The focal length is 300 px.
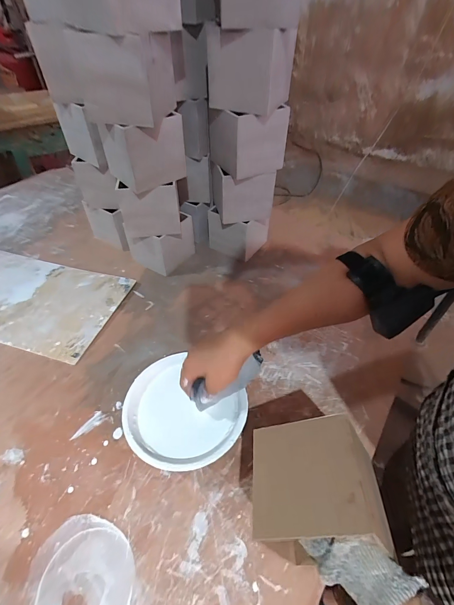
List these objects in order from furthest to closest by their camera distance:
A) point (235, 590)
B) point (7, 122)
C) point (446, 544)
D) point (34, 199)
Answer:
1. point (7, 122)
2. point (34, 199)
3. point (446, 544)
4. point (235, 590)

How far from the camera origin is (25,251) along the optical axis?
765 mm

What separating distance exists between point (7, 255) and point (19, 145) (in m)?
1.091

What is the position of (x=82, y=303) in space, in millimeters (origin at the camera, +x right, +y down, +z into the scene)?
(-304, 2, 633)

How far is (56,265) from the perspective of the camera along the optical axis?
73.4 centimetres

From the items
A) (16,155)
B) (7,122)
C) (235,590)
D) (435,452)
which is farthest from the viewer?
(16,155)

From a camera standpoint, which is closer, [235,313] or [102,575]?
[102,575]

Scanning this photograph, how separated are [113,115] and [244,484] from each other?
1.915ft

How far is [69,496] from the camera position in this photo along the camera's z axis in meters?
0.400

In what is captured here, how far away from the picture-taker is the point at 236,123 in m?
0.512

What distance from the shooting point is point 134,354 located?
556mm

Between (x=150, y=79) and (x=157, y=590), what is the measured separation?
2.204ft

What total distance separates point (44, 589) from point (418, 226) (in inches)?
22.02

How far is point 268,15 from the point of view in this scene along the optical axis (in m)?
0.414

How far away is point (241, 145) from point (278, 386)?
16.90 inches

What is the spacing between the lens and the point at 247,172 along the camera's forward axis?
577 millimetres

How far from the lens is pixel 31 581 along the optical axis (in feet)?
1.122

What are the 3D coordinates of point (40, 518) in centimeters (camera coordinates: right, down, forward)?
(-23.8, 27.5, 38.2)

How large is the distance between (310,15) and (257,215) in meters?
1.393

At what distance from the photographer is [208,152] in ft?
2.069

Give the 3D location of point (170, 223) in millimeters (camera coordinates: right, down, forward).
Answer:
(-118, -164, 625)

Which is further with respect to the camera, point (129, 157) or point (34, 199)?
point (34, 199)

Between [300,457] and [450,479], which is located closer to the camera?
[300,457]
